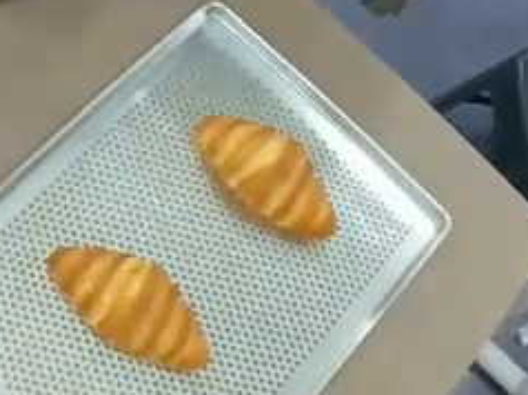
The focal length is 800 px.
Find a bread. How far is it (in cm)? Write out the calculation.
Pixel: (123, 294)
Endpoints: (74, 246), (197, 369)
Size in the image = √((197 - 74)² + (369 - 246)²) = 174 px
True size ≈ 13.5 cm
Depth = focal length × true size / size in the image = 800 × 13.5 / 174 = 62.1 cm
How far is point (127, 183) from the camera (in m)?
0.673
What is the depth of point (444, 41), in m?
1.883
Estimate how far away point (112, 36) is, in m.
0.705
